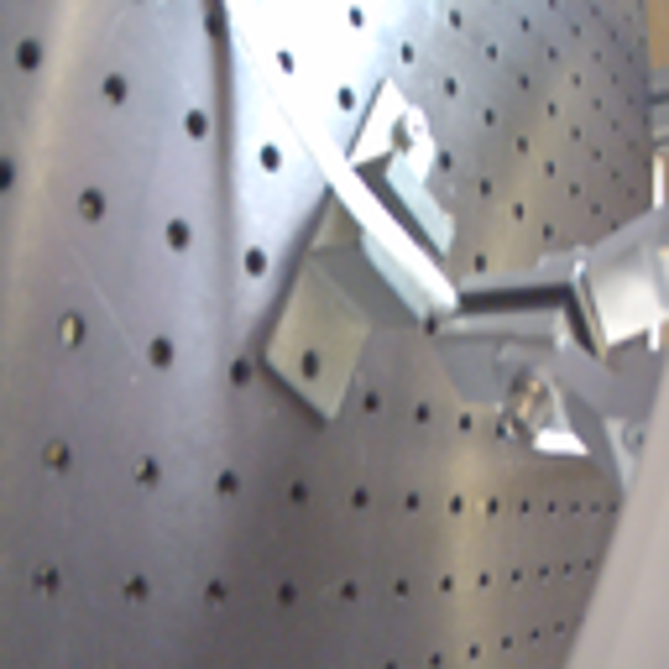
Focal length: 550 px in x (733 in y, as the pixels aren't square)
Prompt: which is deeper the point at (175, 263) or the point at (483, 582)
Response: The point at (483, 582).

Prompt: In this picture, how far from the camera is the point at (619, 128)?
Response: 30.9 cm.

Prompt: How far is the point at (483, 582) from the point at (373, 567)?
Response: 7.1 cm.

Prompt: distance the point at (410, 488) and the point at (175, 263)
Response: 10.5 cm.

